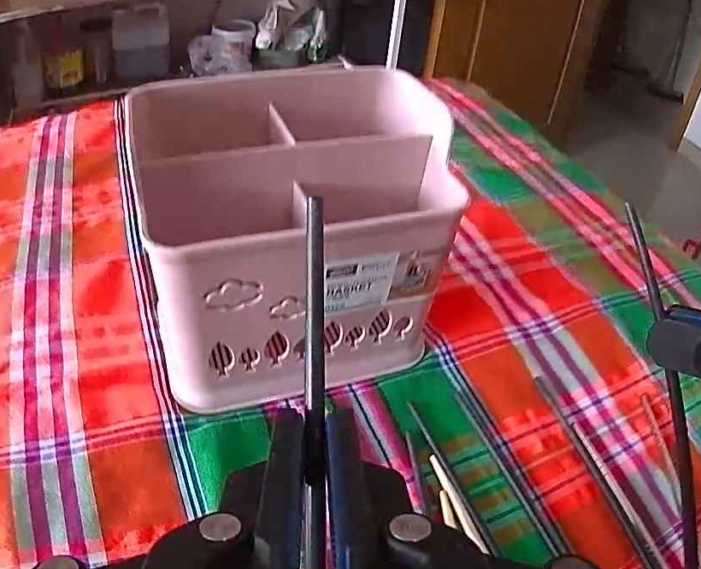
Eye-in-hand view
The scene depth at the pink plastic basket seen at (239, 280) is 0.215 metres.
Of the pair the spot at (289, 460) and the spot at (464, 312), the one farther out is the spot at (464, 312).
Relative to the camera, the spot at (629, 73) is deeper than the spot at (415, 563) by 2.976 metres.
Of the spot at (463, 524) and the spot at (40, 222), the more distant from the viewpoint is the spot at (40, 222).
